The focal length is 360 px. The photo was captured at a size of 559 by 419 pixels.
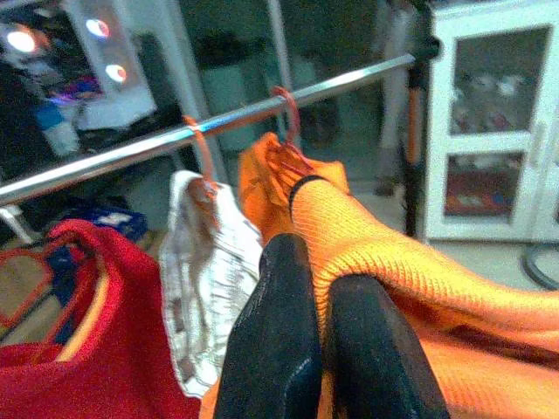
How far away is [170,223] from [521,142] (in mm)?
1130

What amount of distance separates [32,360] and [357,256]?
38.7 cm

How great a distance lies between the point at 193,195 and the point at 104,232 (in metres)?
0.130

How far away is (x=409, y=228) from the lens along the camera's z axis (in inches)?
26.21

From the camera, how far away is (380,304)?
0.217 ft

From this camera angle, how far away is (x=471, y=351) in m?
0.086

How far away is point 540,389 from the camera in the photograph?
8.0cm

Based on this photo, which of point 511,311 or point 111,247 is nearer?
point 511,311

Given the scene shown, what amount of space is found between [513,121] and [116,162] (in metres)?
1.181

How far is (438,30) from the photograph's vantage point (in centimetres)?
100.0

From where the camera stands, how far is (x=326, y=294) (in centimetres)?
7.3

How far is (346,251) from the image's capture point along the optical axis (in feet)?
0.251

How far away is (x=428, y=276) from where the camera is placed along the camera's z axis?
75 mm

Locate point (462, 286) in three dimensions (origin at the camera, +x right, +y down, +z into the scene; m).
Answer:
(0.039, 0.017, 0.076)

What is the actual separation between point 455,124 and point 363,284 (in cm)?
122.5

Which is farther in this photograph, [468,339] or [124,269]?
[124,269]

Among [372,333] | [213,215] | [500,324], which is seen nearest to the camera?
[372,333]

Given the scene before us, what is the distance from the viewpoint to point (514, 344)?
9.0cm

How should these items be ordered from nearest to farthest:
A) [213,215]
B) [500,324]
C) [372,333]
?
[372,333] → [500,324] → [213,215]

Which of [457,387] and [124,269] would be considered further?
[124,269]

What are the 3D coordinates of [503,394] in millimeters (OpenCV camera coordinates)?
(49, 41, 77)

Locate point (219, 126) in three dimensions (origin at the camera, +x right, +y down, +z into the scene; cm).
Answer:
(-6.4, -8.7, 36.6)

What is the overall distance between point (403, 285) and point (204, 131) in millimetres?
318
